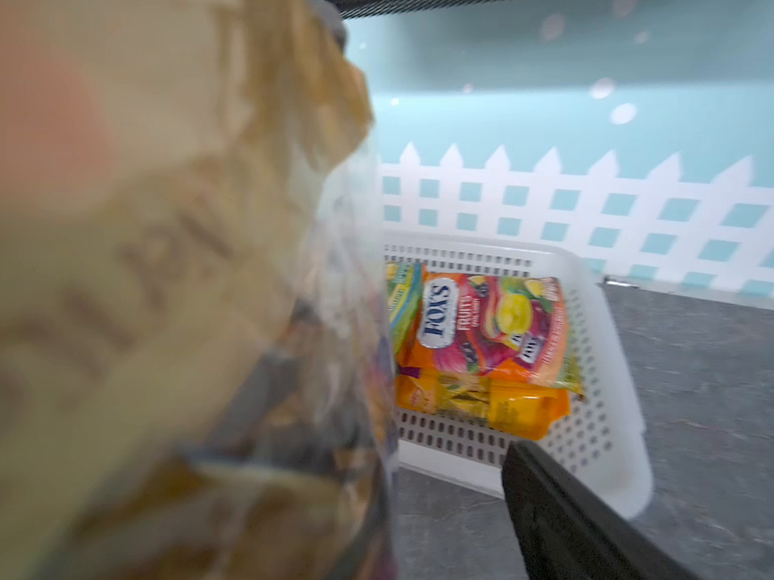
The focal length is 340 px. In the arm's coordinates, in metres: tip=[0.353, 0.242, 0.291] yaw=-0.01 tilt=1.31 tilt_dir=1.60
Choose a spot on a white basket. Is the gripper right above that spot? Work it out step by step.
White basket: pixel (457, 451)
Where the gripper would land: below the image
Error right in the image ≈ 0.076 m
Error up in the image ≈ 0.112 m
Image right, in the arm's axes = (cos(yaw), sin(yaw)) = (cos(-0.01), sin(-0.01)) = (1.000, -0.010)
Image up, in the arm's axes = (-sin(yaw), cos(yaw)) = (0.010, 1.000)
Move = error right · image right + error up · image up = 0.076 · (1.000, -0.010) + 0.112 · (0.010, 1.000) = (0.077, 0.111) m
Target = tip + move = (0.353, 0.242) + (0.077, 0.111) = (0.430, 0.353) m
Length of the move = √(0.077² + 0.111²) = 0.135 m
Lined up (within 0.02 m)? 0.135 ≥ 0.02, so no
